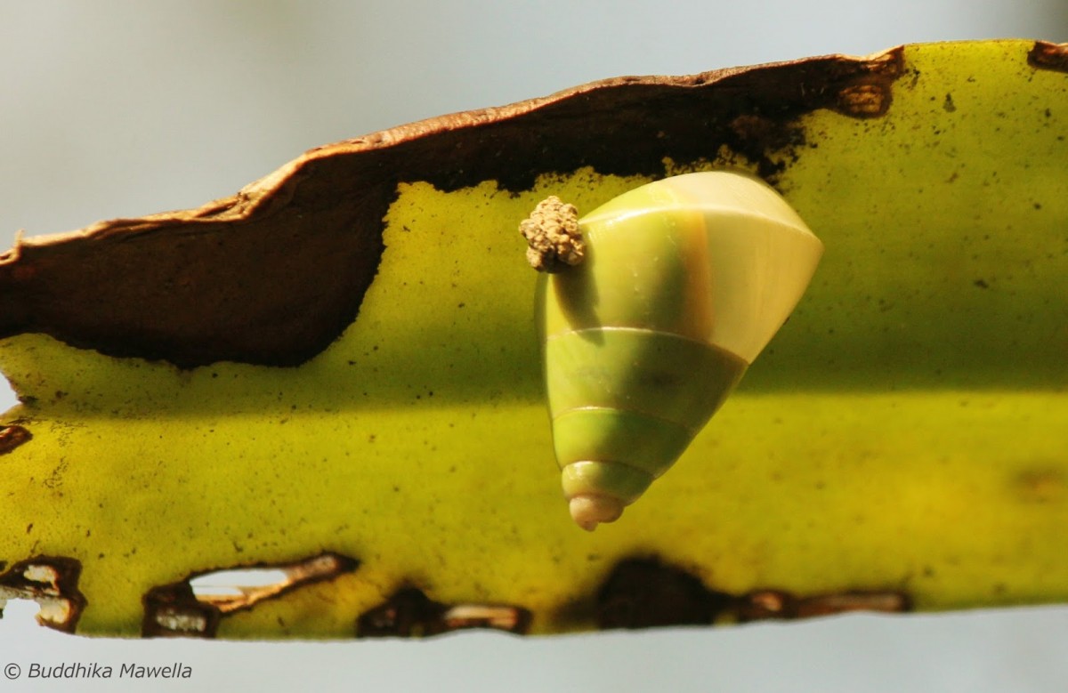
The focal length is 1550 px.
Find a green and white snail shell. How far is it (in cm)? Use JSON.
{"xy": [661, 325], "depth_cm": 11.6}
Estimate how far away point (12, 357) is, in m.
0.131
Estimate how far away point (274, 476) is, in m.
0.136
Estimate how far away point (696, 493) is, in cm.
13.8
